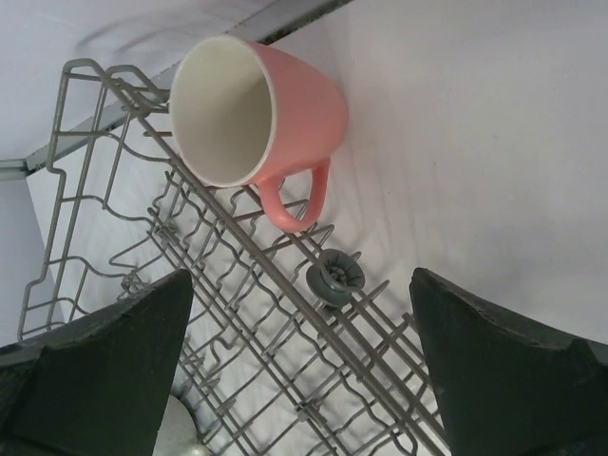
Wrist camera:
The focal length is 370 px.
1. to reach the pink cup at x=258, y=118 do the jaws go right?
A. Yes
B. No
B
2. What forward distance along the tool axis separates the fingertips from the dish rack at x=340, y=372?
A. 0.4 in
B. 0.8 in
B
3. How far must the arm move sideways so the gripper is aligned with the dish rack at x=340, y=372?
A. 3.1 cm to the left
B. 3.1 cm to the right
B
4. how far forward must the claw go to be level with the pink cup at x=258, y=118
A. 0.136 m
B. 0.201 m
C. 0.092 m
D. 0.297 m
A
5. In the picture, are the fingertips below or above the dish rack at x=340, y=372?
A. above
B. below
A
